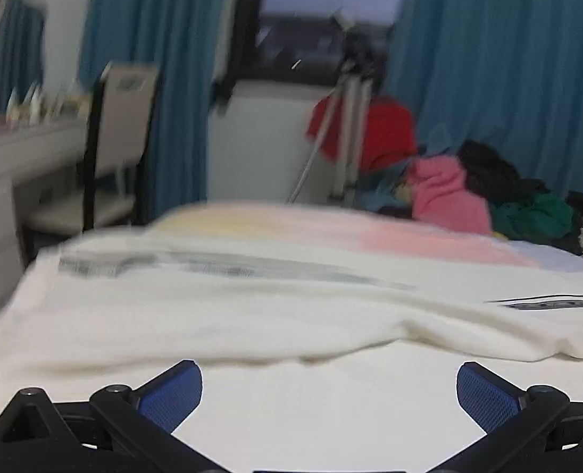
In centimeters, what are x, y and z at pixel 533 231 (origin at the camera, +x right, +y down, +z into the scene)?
(86.0, -3.0, 125.7)

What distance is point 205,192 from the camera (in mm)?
2100

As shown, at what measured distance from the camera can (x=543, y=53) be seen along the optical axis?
1525mm

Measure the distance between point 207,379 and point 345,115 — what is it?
1135 mm

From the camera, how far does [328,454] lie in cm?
28.5

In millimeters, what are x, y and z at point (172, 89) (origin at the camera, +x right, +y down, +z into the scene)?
(-610, -747, 1886)

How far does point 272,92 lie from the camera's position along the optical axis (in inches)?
75.89

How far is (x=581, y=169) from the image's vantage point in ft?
5.395

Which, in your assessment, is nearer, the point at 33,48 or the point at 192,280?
the point at 192,280

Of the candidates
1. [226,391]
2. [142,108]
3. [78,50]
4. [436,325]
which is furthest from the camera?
[78,50]

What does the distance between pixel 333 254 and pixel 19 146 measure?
1.150 m

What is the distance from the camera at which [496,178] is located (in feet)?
4.858

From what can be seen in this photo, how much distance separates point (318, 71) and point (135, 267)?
1.681 m

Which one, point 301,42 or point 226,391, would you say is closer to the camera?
point 226,391

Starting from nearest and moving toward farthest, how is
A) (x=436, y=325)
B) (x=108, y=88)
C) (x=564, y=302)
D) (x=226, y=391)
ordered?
(x=226, y=391), (x=436, y=325), (x=564, y=302), (x=108, y=88)

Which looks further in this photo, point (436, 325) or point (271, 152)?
point (271, 152)

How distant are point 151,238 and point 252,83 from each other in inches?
60.56

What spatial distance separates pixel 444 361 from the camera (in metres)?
0.402

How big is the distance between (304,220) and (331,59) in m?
1.526

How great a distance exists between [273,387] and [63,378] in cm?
20.1

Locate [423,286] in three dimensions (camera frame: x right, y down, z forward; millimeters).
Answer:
(184, 68, 538)

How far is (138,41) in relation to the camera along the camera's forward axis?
1859mm

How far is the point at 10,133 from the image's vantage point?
1040 mm
